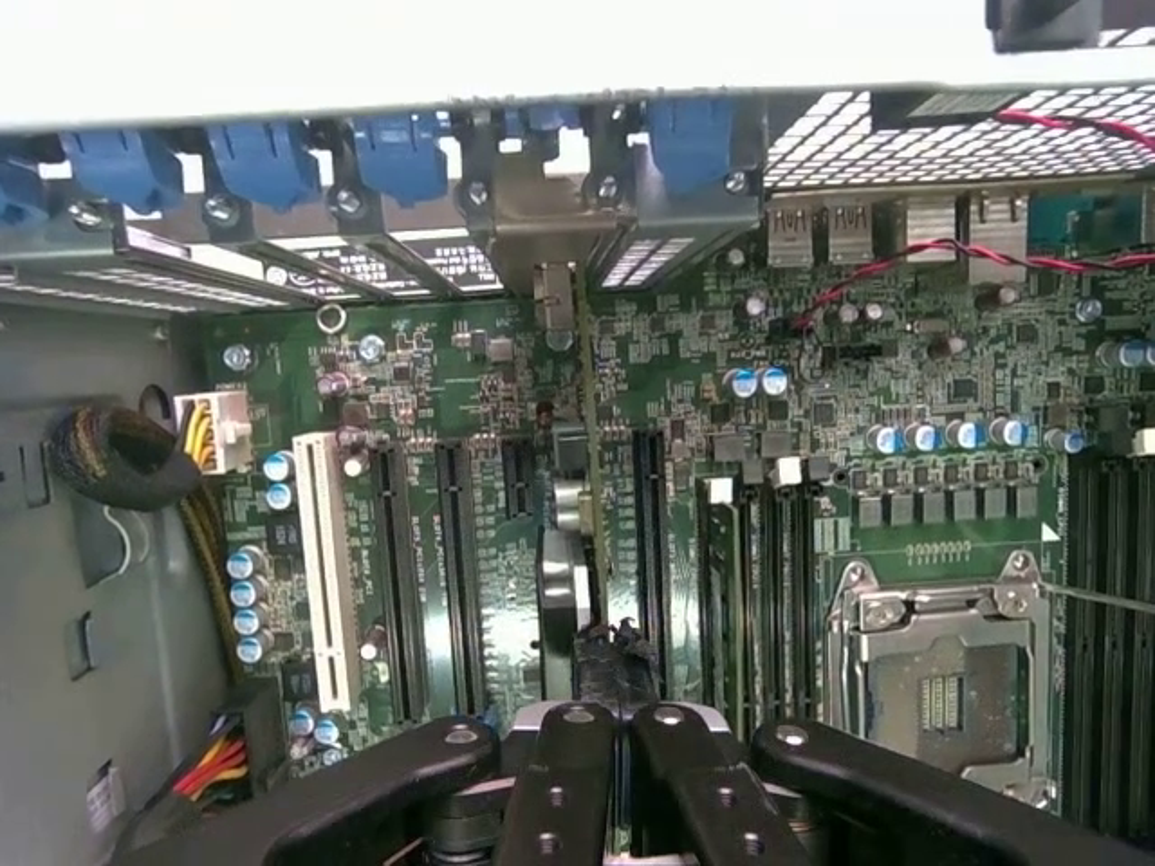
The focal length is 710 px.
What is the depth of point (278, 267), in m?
0.141
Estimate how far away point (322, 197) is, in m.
0.109
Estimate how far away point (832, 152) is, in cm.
15.3
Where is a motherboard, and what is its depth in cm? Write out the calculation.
Location: (820, 509)
Opposite edges: (219, 482), (1091, 522)
Size in the image = sqrt((1091 - 219)^2 + (522 - 482)^2) = 873 px
True size: about 28.3 cm
Depth = focal length * true size / size in the image = 710 * 28.3 / 873 = 23.0 cm
